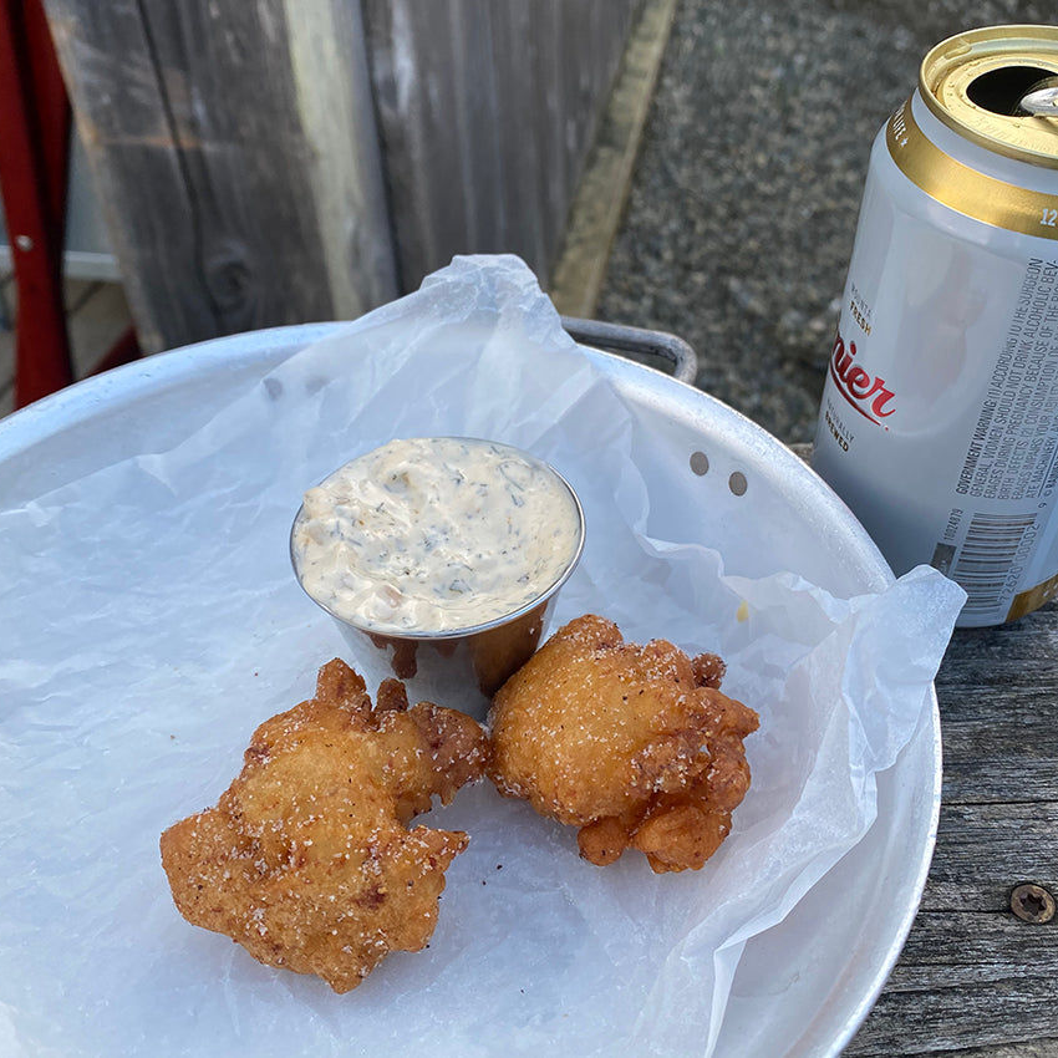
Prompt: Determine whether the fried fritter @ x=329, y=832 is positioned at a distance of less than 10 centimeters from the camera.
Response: no

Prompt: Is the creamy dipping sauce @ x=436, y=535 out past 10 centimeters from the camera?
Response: yes

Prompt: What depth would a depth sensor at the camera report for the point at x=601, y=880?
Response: approx. 32 centimeters

